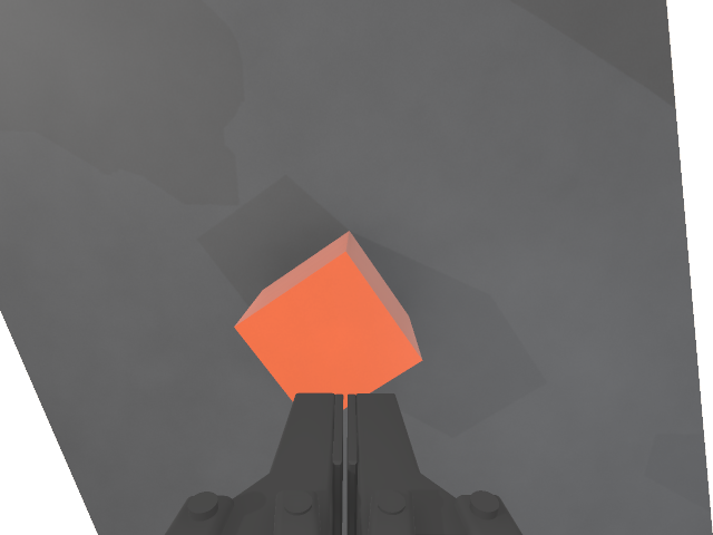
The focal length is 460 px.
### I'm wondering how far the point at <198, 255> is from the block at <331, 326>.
Roughly 8.6 cm in a straight line.

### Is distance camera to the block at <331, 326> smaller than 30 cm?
Yes

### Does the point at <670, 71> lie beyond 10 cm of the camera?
Yes

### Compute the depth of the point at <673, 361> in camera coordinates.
Roughly 23.0 cm from the viewpoint.

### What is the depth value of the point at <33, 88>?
It's roughly 20.4 cm from the lens.

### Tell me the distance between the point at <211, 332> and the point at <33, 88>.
About 13.5 cm.

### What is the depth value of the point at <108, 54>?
Maybe 20.0 cm.

